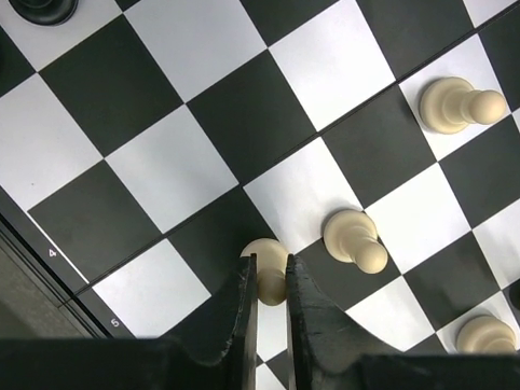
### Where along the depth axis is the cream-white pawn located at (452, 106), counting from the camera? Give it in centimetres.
The camera is 14.9 cm from the cream-white pawn located at (452, 106).

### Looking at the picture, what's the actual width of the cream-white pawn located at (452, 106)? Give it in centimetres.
About 1.8 cm.

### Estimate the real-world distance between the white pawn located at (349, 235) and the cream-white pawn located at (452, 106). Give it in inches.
About 2.3 in, straight-line.

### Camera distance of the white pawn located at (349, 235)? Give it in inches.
6.2 in, roughly.

